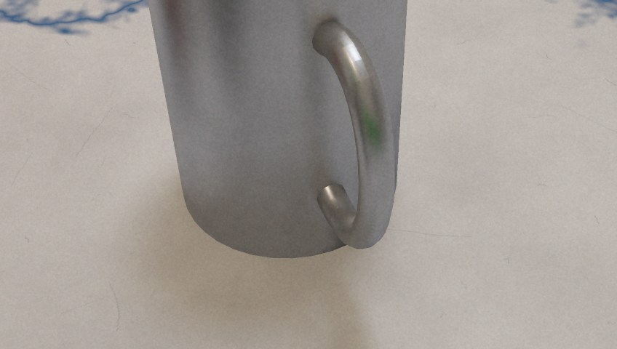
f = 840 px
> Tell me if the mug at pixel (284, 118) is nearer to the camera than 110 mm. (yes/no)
no
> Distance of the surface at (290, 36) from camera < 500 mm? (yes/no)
yes
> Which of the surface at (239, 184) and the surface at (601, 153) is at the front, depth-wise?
surface at (239, 184)
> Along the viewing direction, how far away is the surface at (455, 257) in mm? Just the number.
287
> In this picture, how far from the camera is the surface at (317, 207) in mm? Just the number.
274
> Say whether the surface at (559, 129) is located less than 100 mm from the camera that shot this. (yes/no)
no
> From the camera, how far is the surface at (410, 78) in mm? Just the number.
362
